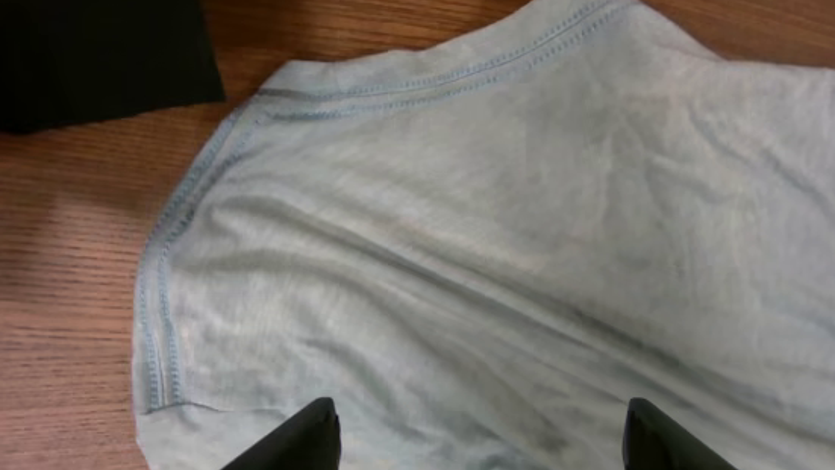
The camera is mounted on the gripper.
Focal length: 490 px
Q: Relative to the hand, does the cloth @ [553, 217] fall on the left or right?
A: right
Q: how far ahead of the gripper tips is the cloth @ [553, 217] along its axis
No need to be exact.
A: about 13 cm
